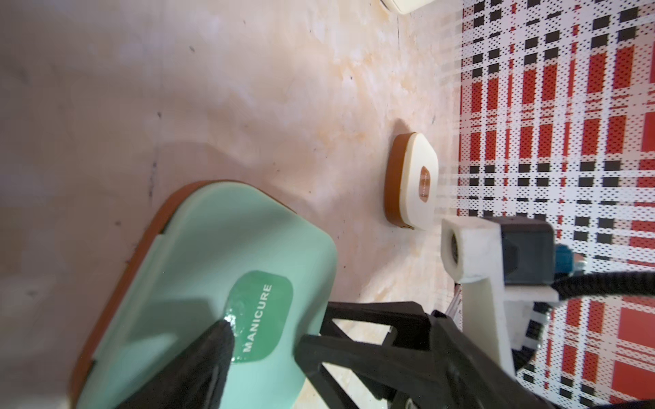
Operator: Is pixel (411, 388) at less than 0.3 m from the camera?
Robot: yes
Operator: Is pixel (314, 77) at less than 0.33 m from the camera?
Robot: yes
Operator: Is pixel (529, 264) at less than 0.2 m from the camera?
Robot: yes
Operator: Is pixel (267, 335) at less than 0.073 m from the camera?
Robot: no
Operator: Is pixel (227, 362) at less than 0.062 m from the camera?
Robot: no
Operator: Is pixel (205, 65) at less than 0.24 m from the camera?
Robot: yes
